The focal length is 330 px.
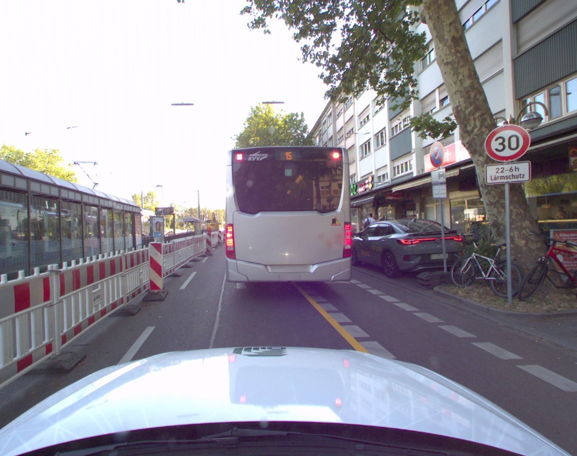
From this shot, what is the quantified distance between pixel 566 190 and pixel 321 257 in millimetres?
17692

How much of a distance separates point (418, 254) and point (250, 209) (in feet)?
15.7

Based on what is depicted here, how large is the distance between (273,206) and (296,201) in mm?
463

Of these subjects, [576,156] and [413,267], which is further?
[576,156]

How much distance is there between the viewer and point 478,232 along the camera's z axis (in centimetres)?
710

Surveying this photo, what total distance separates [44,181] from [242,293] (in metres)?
5.86

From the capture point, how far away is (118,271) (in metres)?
5.30

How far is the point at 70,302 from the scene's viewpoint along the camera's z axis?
371cm

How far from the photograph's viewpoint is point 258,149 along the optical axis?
637 centimetres

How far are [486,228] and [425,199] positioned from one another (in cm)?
1459

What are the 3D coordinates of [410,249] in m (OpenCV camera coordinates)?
(3.06, 0.55, 8.71)

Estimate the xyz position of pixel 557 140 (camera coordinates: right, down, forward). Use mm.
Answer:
(6893, -2237, 9202)

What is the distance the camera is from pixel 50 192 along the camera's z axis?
770 cm

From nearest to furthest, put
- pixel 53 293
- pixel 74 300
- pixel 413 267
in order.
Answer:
pixel 53 293
pixel 74 300
pixel 413 267

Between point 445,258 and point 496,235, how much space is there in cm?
179

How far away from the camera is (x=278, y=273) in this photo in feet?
20.9

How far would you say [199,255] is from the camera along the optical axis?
53.4 feet

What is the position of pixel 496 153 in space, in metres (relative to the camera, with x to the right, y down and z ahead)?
(3.43, -1.23, 5.83)

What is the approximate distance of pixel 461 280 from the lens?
786 cm

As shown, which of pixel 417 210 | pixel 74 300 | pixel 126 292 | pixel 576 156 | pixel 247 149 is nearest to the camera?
pixel 74 300

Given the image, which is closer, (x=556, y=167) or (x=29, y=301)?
(x=29, y=301)

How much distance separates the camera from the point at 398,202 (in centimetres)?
2330

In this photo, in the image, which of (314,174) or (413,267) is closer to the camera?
(314,174)
